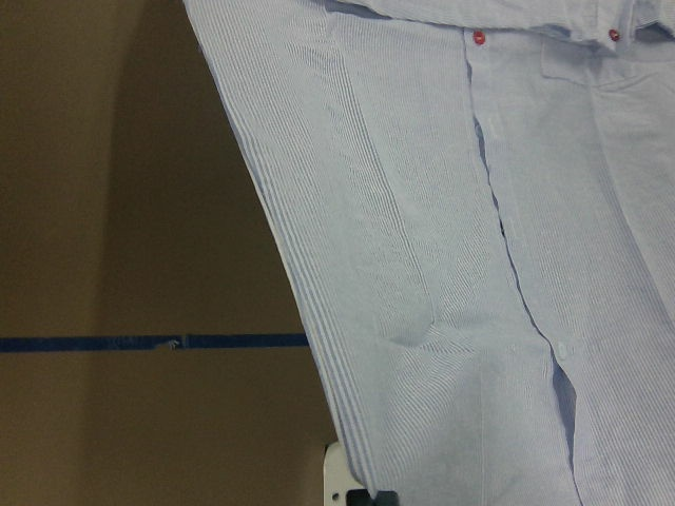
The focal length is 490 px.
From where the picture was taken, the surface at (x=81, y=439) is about thirty-four centimetres away.
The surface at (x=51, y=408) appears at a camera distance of thirty-four centimetres.
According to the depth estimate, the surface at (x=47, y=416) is thirty-three centimetres from the camera.
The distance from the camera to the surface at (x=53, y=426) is thirty-three centimetres.
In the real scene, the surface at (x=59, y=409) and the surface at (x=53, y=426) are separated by one centimetre, point to point.
